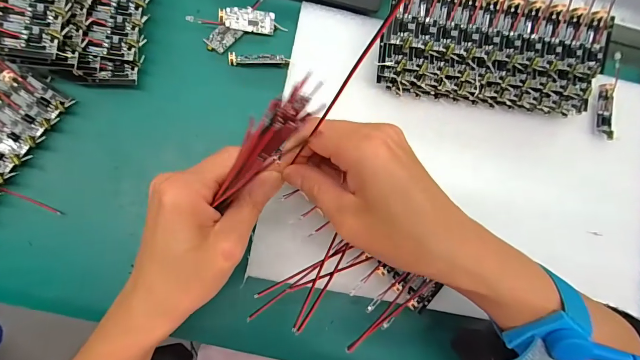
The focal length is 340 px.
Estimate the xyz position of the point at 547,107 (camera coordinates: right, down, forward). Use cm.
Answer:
(17.5, -5.6, 27.5)

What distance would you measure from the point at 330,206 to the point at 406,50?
140 mm

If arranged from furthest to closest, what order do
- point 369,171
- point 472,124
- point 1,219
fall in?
1. point 472,124
2. point 1,219
3. point 369,171

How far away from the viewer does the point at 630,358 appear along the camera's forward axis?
15.6cm

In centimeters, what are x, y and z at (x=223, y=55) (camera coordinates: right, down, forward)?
(-7.7, -9.8, 26.1)

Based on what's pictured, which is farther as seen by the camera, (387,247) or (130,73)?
(130,73)

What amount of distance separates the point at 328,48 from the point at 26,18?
0.667 feet

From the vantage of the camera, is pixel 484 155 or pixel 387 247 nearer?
pixel 387 247

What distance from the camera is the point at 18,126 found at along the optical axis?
0.220 m

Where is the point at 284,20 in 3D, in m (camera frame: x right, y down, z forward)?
(-0.029, -0.129, 0.270)

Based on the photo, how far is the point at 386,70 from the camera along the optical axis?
25.2cm

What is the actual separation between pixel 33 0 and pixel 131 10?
5.6cm

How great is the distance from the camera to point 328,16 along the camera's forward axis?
0.272m

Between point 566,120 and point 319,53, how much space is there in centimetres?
21.2

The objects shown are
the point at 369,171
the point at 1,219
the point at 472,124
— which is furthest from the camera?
the point at 472,124

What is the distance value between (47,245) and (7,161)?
0.209ft

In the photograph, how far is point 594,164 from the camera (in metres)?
0.299

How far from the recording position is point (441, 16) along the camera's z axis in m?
0.244

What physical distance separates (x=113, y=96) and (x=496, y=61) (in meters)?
0.284

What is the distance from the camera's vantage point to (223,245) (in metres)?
0.168

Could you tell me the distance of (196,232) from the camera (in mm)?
162

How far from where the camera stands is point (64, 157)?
0.759 ft

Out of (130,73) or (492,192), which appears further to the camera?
(492,192)
